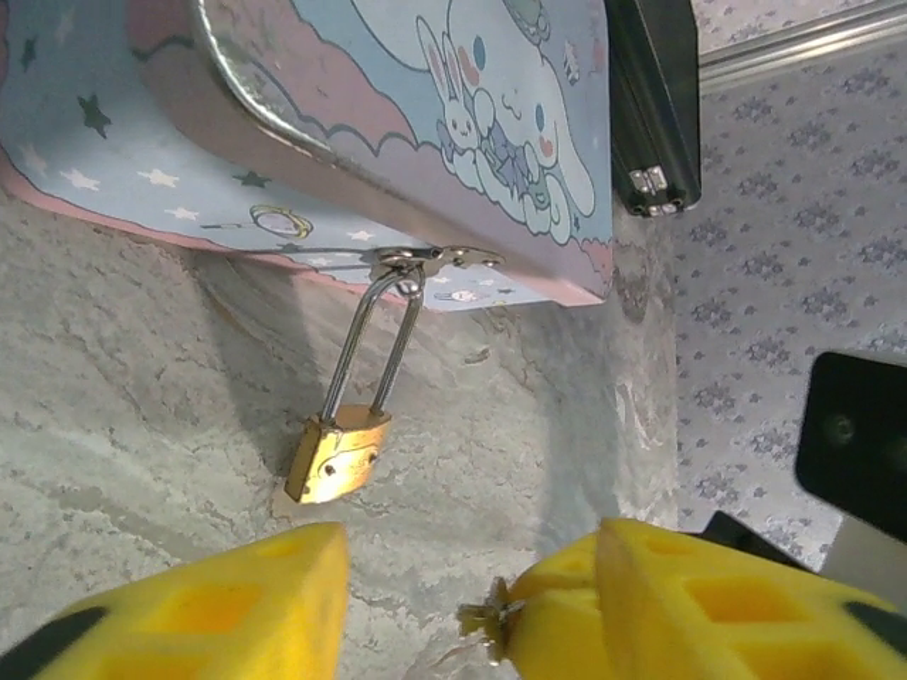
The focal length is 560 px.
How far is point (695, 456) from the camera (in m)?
0.722
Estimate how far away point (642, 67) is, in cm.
34.4
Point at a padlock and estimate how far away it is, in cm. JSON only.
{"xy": [337, 449], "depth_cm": 16.0}
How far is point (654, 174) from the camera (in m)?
0.438
